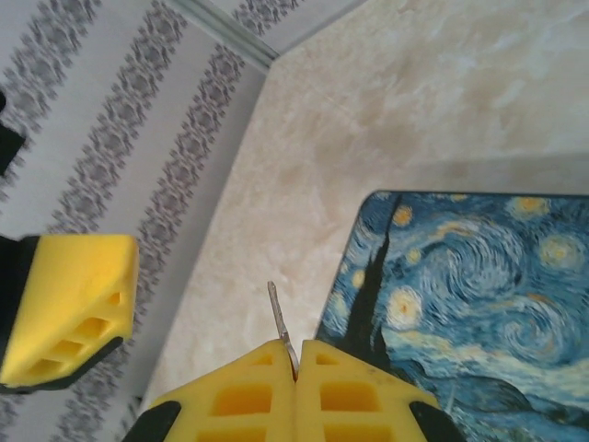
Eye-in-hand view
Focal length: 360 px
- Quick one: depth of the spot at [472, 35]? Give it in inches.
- 12.8 inches.
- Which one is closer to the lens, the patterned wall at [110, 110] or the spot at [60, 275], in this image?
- The spot at [60, 275].
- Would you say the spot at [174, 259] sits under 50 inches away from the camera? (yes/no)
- Yes.
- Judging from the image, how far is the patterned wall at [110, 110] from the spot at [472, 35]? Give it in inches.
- 22.5 inches.
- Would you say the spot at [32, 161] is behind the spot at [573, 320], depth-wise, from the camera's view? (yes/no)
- Yes.
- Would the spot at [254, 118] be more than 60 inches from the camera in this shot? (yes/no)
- No.
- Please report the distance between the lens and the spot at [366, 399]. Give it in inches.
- 2.8 inches.
